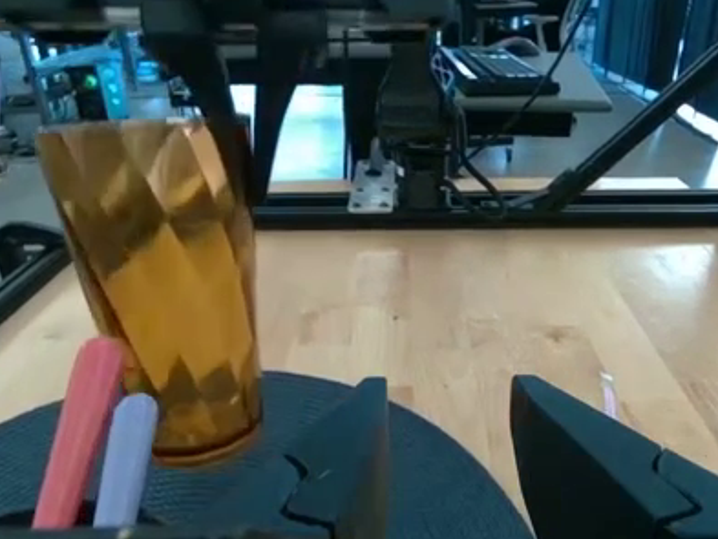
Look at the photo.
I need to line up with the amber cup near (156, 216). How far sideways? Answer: Left by 10.2 cm
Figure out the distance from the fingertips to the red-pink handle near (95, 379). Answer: 18.6 cm
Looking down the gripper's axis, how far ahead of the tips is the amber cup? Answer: 13.0 cm
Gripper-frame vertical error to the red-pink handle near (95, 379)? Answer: Down by 6.0 cm
